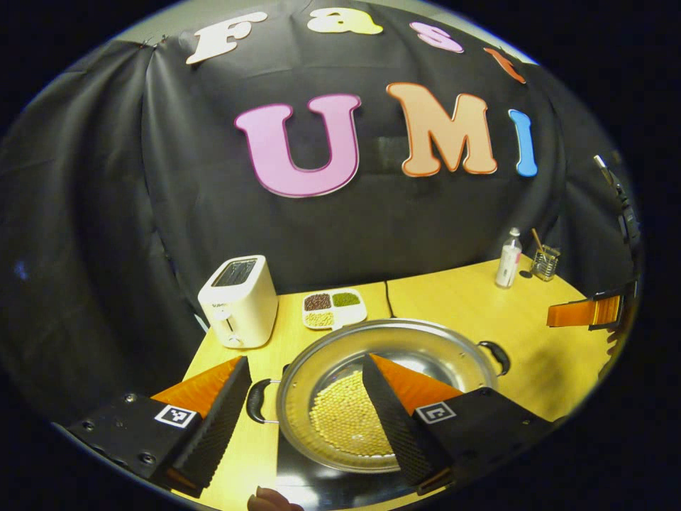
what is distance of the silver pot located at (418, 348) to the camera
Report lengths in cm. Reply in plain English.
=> The depth of the silver pot located at (418, 348) is 33.5 cm.
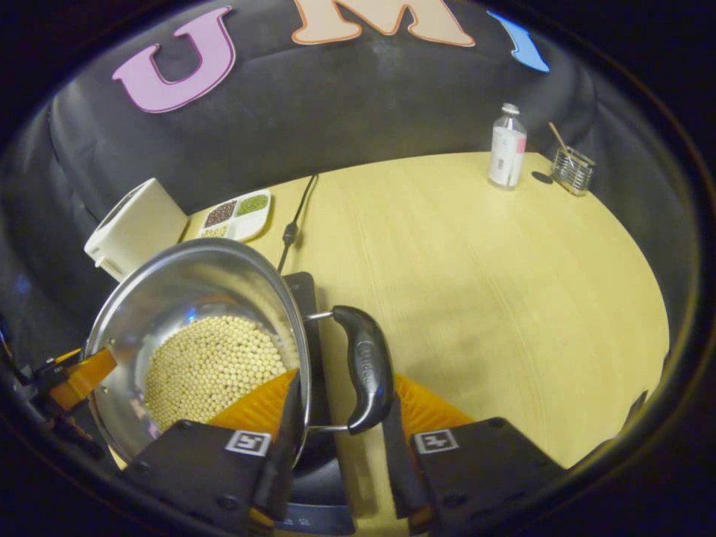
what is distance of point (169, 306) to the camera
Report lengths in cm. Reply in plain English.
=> The depth of point (169, 306) is 20.4 cm.
